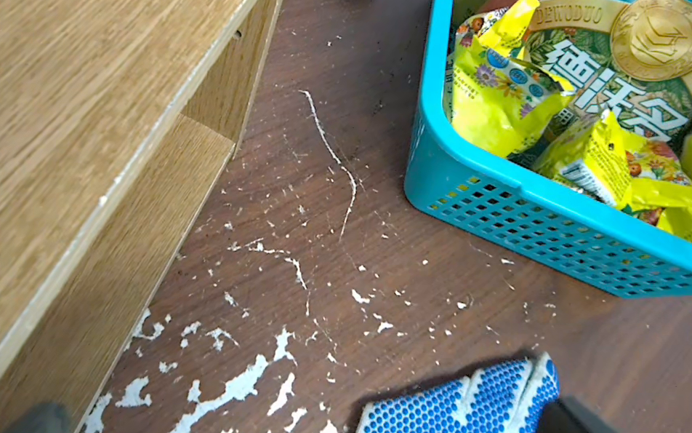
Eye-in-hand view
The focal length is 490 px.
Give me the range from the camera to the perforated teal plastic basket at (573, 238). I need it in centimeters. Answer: 33.9 centimeters
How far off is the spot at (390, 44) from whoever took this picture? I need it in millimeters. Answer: 455 millimeters
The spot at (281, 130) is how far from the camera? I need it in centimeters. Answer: 36.5 centimeters
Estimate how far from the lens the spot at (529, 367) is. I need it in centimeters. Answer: 33.8 centimeters
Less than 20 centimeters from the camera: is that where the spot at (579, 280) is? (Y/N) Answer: N
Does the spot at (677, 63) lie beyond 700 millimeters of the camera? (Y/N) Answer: N
